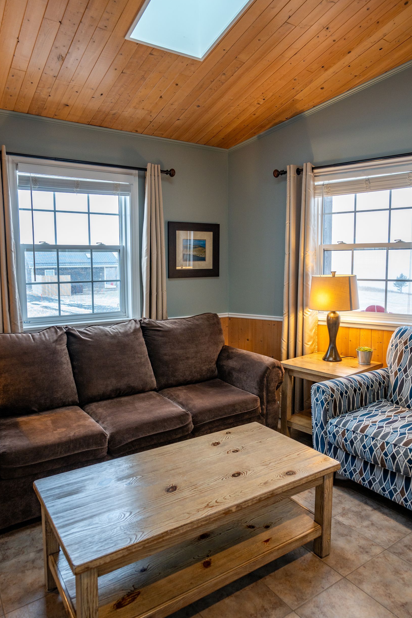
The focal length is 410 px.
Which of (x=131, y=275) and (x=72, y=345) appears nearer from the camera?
(x=72, y=345)

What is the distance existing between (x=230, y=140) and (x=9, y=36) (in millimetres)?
2184

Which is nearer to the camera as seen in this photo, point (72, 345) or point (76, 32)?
point (76, 32)

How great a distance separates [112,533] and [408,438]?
5.18ft

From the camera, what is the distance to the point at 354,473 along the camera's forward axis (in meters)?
2.44

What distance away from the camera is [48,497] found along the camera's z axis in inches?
65.5

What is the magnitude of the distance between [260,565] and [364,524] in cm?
82

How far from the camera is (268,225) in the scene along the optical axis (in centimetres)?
389

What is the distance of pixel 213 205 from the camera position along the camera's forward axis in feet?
13.8

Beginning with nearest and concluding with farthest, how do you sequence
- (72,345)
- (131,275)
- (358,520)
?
(358,520) < (72,345) < (131,275)

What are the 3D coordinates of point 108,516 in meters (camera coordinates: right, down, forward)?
(-0.36, 0.76, 1.53)

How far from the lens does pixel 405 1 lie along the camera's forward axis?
230cm

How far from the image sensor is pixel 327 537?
194 centimetres

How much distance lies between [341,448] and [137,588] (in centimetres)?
143

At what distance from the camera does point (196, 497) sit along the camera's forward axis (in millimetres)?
1633

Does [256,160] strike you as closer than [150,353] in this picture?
No

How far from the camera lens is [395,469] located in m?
2.17

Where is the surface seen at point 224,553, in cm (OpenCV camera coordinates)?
(8, 101, 173)

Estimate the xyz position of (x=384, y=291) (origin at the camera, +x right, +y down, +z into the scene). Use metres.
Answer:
(1.38, -0.14, 3.21)

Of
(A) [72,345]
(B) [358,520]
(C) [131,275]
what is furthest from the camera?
(C) [131,275]

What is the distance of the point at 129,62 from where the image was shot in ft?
8.84

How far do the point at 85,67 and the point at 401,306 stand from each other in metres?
2.77

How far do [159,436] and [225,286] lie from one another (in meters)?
2.09
